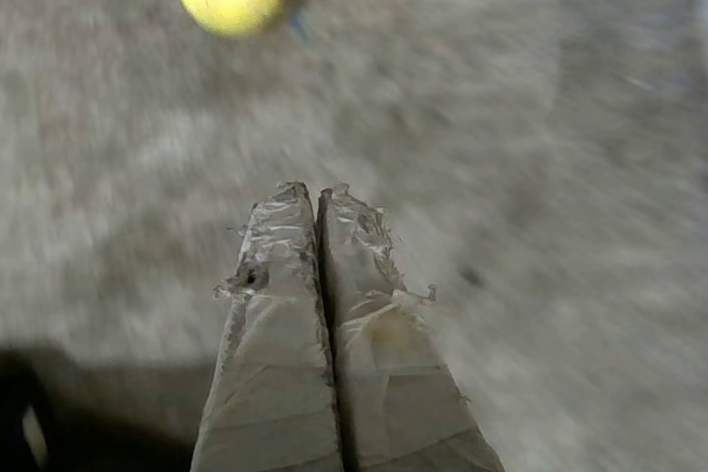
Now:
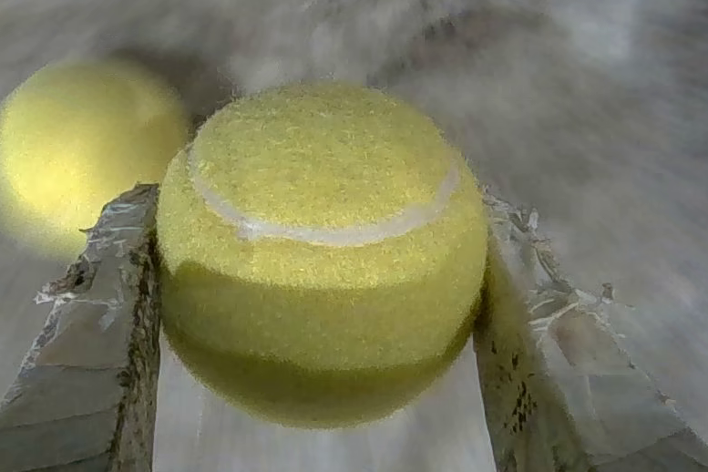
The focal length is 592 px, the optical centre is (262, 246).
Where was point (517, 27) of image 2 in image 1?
out of view
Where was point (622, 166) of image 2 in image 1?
[530, 43]
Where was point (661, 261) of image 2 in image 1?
[545, 113]
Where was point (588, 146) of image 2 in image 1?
[510, 27]
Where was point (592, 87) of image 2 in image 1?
out of view
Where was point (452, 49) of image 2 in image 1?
out of view
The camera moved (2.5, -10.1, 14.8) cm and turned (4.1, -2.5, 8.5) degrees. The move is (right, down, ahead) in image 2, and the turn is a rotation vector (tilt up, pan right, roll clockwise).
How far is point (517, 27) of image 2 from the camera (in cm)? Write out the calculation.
In image 1: out of view, so can't triangulate
Depth by eye ≈ 23.3 cm
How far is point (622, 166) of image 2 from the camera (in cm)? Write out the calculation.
In image 1: (530, 43)
Lens distortion: small
Without the rotation = (530, 43) rotated by (-4.1, 2.5, -8.5) degrees = (525, 47)
Shift in y = 47 − 166 = -119 px
Pixels from centre = 47 − 246 = -199 px
Depth = (focal length × move down − pixels from centre × move ahead) ÷ shift = (592 × (-10.1) − (-199) × 14.8) ÷ (-119) = (-5979.2 − (-2945.2)) ÷ (-119) = -3034 ÷ (-119) = 25.5 cm
